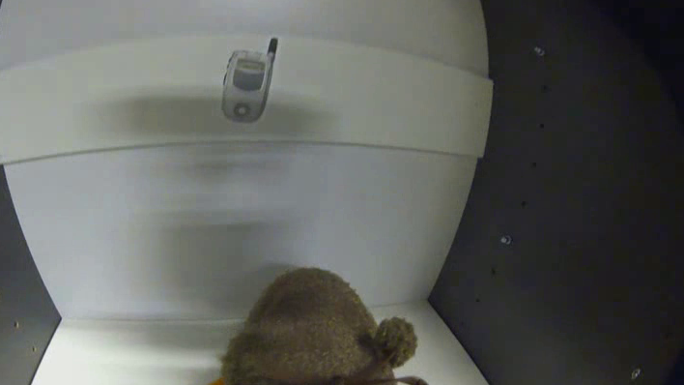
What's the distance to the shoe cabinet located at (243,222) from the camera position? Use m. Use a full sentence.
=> The z-distance from the camera to the shoe cabinet located at (243,222) is 0.194m.
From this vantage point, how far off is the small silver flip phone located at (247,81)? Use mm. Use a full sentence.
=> Looking through the camera, the small silver flip phone located at (247,81) is about 166mm away.
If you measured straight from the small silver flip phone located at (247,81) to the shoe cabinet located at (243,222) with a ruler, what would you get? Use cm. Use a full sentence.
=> A straight line from the small silver flip phone located at (247,81) to the shoe cabinet located at (243,222) would be 10.1cm long.
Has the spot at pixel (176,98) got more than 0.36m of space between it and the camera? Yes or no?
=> No.
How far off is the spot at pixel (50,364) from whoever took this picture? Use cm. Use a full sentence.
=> Looking through the camera, the spot at pixel (50,364) is about 10.8cm away.
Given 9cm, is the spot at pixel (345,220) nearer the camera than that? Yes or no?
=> No.
